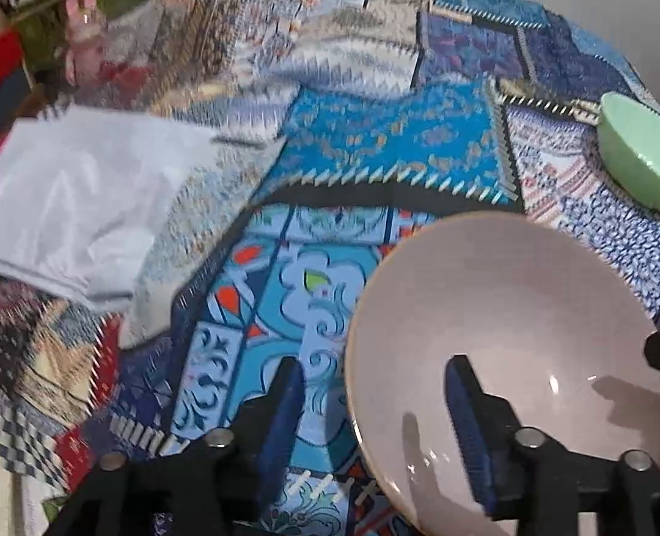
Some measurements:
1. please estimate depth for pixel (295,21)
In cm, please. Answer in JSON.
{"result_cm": 60.5}
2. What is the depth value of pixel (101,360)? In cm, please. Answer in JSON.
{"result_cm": 28.0}
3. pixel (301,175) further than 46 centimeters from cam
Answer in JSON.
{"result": false}
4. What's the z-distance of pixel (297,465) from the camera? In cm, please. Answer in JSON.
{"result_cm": 14.6}
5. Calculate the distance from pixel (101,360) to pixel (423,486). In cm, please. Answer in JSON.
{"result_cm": 29.3}
